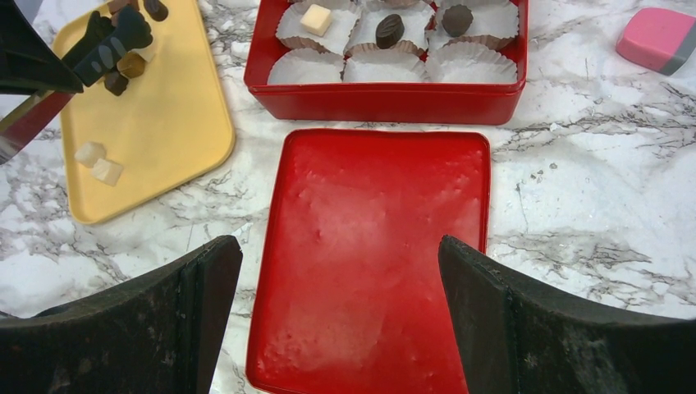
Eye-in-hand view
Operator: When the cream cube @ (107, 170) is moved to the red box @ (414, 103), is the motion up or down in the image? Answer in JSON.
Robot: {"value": "up"}
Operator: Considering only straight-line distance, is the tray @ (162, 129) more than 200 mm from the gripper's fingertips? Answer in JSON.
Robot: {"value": true}
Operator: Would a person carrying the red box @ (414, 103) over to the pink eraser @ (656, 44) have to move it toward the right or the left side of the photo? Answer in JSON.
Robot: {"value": "right"}
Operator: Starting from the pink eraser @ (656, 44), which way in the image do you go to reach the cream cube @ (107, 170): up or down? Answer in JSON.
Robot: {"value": "down"}
